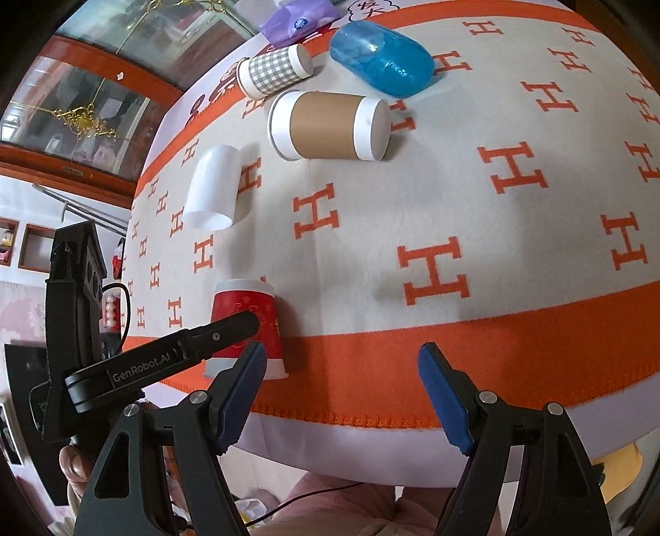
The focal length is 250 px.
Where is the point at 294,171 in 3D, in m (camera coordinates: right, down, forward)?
(-0.048, -0.118, 0.244)

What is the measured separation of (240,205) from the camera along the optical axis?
277 mm

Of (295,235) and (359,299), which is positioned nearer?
(359,299)

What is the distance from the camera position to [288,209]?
24.1 cm

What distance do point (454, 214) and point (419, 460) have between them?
0.195m

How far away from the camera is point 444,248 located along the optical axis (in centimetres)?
17.2

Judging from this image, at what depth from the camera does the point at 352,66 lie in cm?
18.9

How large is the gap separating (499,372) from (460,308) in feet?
0.183

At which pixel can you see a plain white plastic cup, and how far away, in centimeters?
(212, 191), 23.4 centimeters

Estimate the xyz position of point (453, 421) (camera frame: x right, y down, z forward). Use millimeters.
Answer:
(41, 50, 75)

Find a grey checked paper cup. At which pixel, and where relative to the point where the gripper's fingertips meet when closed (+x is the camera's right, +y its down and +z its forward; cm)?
[274,70], offset (-8.7, -31.0, 10.1)

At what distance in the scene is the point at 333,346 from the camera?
20.3 cm

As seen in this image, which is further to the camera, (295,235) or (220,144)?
(220,144)

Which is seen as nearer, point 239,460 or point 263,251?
point 263,251

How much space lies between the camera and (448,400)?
0.266ft

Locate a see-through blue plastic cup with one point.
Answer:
[381, 57]

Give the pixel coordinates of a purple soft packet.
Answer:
[295, 19]

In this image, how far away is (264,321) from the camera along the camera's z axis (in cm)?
19.2

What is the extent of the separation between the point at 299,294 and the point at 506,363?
17.8cm

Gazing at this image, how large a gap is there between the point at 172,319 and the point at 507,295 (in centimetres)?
41.9

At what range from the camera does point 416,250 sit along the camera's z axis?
182 millimetres
